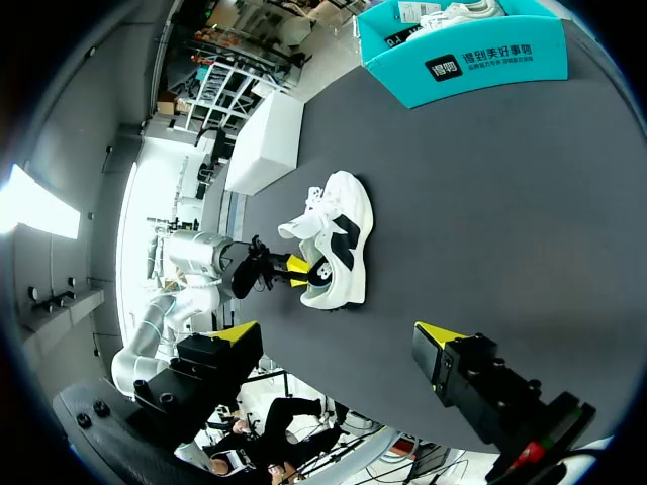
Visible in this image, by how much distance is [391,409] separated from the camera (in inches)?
13.35

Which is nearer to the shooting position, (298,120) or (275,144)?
(275,144)

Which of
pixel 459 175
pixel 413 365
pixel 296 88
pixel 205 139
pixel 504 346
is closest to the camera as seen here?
pixel 504 346

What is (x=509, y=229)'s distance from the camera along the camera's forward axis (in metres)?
0.238

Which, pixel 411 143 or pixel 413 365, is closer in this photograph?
pixel 413 365

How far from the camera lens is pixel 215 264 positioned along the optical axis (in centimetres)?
39.1

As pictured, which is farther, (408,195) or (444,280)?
(408,195)

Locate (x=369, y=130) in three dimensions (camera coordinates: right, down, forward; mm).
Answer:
(76, -282, 448)

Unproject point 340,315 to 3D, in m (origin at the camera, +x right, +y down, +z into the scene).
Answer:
(0.006, 0.154, 0.470)

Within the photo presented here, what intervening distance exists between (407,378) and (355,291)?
0.666ft

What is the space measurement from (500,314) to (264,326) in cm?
76.3

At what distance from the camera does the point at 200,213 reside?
11.380 ft

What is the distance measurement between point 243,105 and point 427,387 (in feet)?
16.180

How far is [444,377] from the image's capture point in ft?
0.225

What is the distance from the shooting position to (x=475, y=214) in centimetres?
28.0

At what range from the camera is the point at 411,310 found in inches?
13.68

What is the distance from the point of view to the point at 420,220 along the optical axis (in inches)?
13.84

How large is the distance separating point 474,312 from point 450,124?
0.332m

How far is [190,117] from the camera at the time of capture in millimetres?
3067

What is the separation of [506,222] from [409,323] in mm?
237

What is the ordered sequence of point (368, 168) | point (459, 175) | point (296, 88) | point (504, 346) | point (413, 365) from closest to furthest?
point (504, 346) → point (459, 175) → point (413, 365) → point (368, 168) → point (296, 88)

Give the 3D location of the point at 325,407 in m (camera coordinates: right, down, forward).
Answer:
(-0.111, 1.388, 1.474)

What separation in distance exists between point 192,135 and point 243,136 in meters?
4.544
